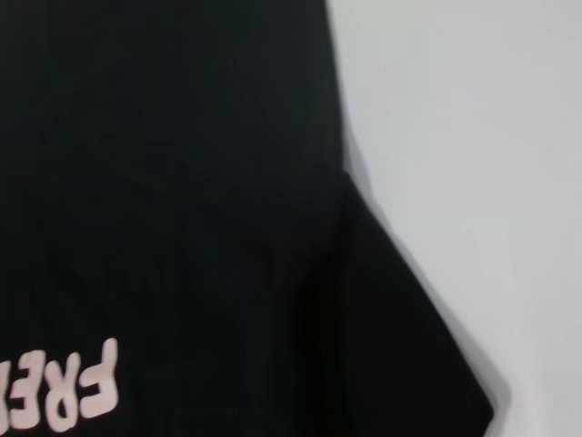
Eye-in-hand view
Which one's nearer, the spot at (165, 242) or the spot at (299, 245)?
Closer: the spot at (299, 245)
Depth-wise, which is further back, the spot at (546, 333) or the spot at (528, 44)?
The spot at (528, 44), I'd say.
Estimate depth: the spot at (160, 395). In cm, please.
Close to 33.3 centimeters.
Tell me the distance from the camera to the spot at (228, 265). In cm, please.
Depth: 33.4 centimeters.
